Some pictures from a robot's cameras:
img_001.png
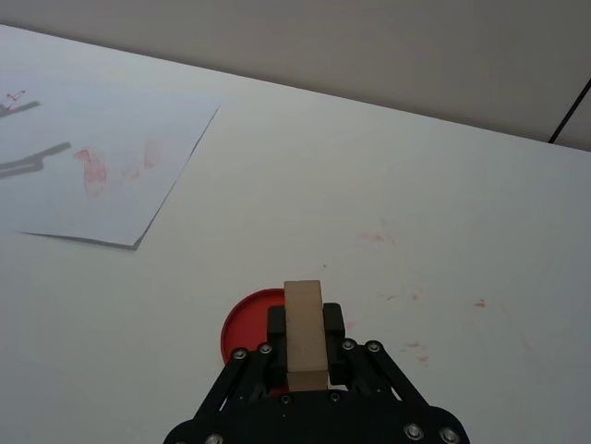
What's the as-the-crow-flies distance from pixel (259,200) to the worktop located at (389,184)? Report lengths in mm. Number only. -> 113
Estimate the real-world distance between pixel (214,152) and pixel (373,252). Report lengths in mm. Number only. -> 168
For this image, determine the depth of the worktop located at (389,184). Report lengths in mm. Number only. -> 316
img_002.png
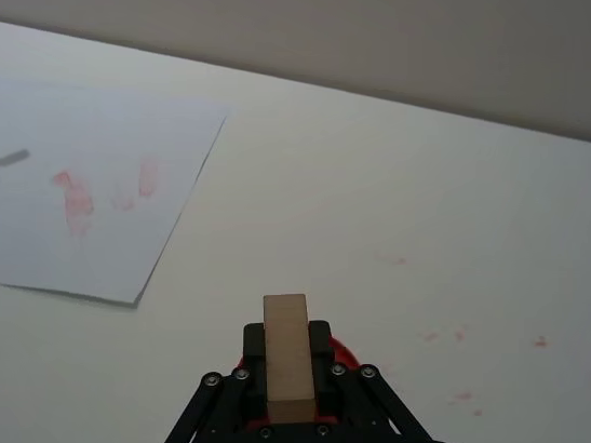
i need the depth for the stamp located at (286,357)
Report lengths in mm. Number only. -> 154
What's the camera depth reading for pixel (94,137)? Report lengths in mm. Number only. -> 323
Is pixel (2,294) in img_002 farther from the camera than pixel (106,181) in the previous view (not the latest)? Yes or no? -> No
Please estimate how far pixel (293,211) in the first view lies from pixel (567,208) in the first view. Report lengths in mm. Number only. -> 238
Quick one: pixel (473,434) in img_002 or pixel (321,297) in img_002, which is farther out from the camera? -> pixel (321,297) in img_002
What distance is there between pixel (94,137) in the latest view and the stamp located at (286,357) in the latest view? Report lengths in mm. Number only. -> 254
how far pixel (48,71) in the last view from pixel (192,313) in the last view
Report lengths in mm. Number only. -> 291
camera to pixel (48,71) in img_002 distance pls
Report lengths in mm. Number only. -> 376
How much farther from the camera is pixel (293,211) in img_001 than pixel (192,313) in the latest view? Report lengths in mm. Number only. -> 58
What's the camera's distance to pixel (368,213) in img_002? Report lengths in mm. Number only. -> 295
